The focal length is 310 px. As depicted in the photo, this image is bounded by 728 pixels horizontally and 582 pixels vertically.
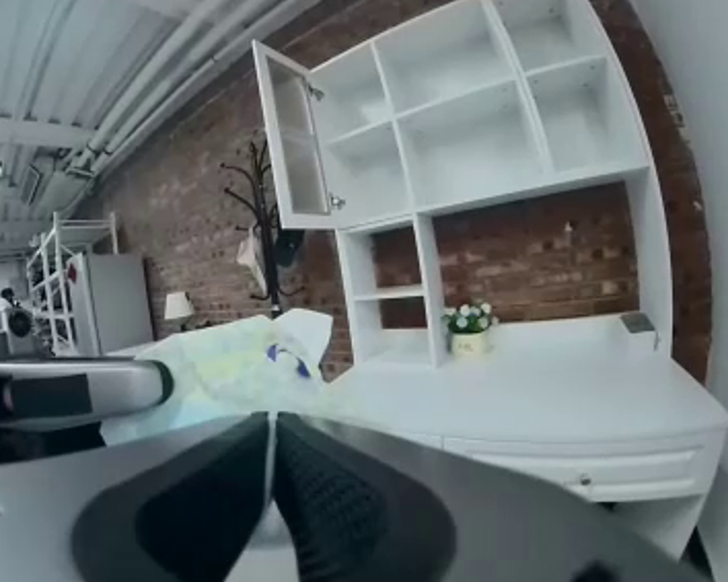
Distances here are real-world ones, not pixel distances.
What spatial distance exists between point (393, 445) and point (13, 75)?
3191 mm

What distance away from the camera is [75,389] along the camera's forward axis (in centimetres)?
10.0

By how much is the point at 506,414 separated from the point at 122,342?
2.628 meters

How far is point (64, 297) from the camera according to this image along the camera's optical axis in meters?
1.975

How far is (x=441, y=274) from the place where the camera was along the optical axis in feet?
4.290

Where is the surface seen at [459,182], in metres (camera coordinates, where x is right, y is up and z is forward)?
(0.374, 0.401, 1.162)

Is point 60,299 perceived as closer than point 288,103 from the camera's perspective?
No

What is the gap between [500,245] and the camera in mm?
1194

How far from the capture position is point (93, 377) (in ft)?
0.348

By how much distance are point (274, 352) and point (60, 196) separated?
4.804 meters

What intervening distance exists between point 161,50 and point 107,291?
1.880 m

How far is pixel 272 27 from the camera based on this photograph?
139.4 cm

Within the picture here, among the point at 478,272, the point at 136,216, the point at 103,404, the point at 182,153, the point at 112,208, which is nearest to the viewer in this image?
the point at 103,404

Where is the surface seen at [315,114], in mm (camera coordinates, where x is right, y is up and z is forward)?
(-155, 671, 1064)

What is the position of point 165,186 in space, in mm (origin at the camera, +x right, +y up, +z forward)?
(-1570, 852, 2062)

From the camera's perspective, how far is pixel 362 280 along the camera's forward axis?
1228mm

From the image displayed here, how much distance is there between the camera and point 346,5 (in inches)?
49.19

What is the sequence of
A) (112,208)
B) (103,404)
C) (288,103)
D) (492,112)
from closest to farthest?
(103,404)
(288,103)
(492,112)
(112,208)

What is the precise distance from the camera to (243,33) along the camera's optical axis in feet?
4.494

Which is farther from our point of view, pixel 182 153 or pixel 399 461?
pixel 182 153

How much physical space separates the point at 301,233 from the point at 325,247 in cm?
21.4

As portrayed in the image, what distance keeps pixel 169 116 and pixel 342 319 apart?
2144 mm

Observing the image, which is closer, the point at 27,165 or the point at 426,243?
the point at 426,243
